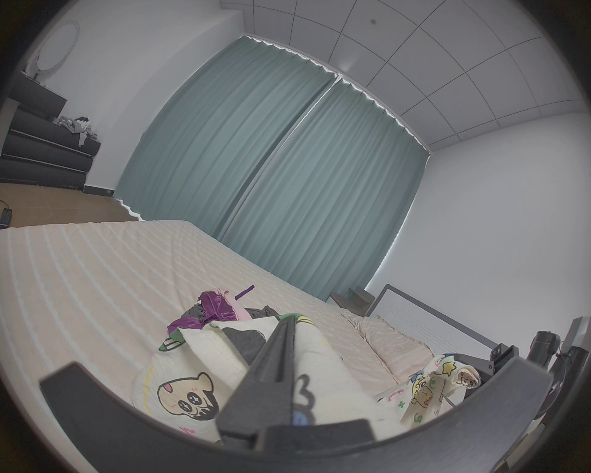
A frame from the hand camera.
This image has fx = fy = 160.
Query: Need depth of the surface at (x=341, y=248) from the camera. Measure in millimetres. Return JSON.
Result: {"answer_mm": 1693}
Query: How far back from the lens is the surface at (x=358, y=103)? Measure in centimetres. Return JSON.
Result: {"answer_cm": 154.7}
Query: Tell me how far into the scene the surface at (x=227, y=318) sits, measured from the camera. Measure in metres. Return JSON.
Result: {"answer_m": 0.405}
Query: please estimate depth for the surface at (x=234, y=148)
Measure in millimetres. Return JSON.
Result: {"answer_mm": 1443}
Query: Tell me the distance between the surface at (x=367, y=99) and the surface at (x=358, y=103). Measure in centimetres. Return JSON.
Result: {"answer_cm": 18.9}
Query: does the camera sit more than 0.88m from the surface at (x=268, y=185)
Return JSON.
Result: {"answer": true}
